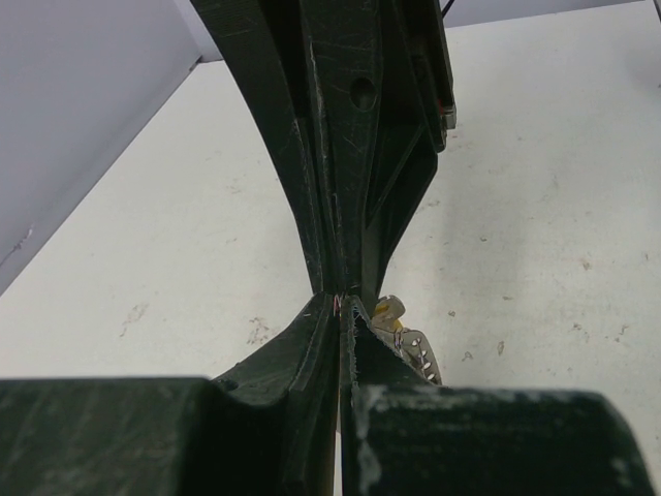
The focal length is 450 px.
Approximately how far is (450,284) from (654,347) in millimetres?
143

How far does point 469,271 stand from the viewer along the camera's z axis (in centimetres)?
35.9

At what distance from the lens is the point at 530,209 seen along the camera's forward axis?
1.252ft

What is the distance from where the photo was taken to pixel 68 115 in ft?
2.136

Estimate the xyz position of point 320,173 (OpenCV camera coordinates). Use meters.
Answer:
(-0.003, -0.025, 0.148)

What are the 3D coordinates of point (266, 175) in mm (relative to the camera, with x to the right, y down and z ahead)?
(-74, -85, 530)

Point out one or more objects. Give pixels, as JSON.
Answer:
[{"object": "yellow-headed key", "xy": [389, 308]}]

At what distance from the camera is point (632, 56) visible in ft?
1.573

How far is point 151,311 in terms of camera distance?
43.7cm

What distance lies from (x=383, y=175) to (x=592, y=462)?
0.459 feet

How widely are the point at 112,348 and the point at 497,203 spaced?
37.8 centimetres

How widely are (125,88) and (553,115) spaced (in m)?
0.641

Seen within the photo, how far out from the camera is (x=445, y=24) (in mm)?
681

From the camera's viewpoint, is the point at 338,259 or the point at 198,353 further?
the point at 198,353

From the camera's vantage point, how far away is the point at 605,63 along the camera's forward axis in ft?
1.589

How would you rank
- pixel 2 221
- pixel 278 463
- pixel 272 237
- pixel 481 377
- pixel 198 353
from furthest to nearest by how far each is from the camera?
1. pixel 2 221
2. pixel 272 237
3. pixel 198 353
4. pixel 481 377
5. pixel 278 463

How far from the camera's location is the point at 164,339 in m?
0.408

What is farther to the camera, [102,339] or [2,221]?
[2,221]
